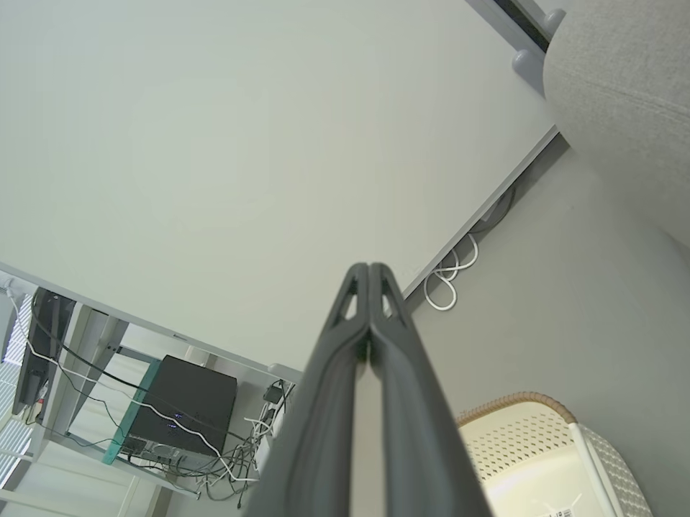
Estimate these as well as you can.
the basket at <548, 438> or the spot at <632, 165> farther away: The basket at <548, 438>
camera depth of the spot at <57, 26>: 57.0 cm
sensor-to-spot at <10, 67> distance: 60.0 cm
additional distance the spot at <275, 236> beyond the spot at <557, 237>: 15.1 cm
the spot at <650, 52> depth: 22.0 cm
